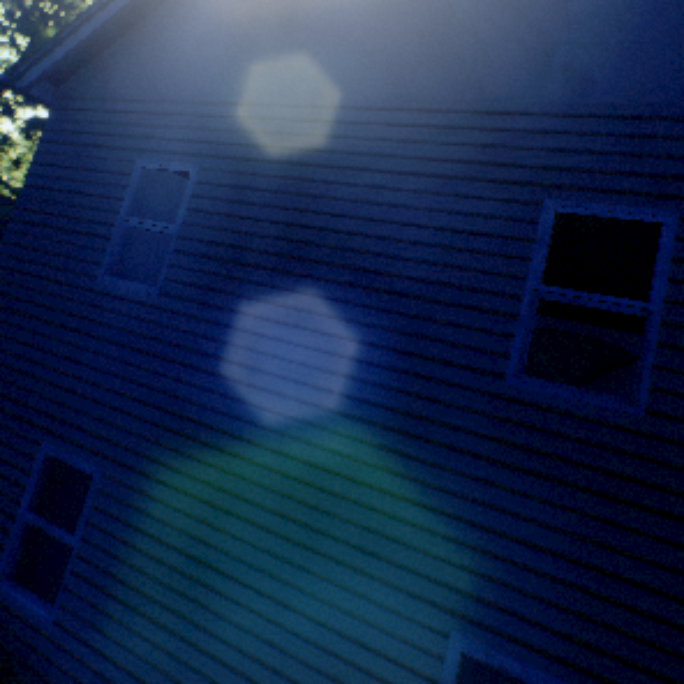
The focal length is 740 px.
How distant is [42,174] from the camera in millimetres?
9605

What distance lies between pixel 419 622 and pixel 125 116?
21.9ft

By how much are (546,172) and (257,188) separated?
306 cm

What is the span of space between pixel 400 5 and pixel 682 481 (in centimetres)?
512

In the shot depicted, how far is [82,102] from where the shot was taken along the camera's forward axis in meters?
9.53

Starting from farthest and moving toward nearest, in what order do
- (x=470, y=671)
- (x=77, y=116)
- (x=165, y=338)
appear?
(x=77, y=116)
(x=165, y=338)
(x=470, y=671)

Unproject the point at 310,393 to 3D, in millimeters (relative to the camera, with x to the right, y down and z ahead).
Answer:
(-312, 440, 7089)

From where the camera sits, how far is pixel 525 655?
233 inches

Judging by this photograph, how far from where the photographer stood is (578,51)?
253 inches

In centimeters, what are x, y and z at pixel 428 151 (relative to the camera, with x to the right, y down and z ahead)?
(82, -185, 695)

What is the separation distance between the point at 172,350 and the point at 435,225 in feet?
10.3

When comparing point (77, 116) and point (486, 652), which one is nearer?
point (486, 652)

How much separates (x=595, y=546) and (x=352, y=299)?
2.81 meters

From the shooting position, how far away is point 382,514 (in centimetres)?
658

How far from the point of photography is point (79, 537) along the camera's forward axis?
8054 millimetres

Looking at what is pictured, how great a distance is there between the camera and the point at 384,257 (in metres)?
6.97

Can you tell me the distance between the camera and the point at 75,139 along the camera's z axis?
9.44 metres

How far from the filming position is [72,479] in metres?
8.76

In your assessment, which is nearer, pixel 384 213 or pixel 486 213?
pixel 486 213

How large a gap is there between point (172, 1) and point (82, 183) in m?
2.71

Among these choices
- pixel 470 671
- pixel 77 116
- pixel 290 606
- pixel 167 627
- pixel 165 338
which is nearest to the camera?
pixel 470 671

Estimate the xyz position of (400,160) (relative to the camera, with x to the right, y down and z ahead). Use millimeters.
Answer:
(566, -1787, 7071)
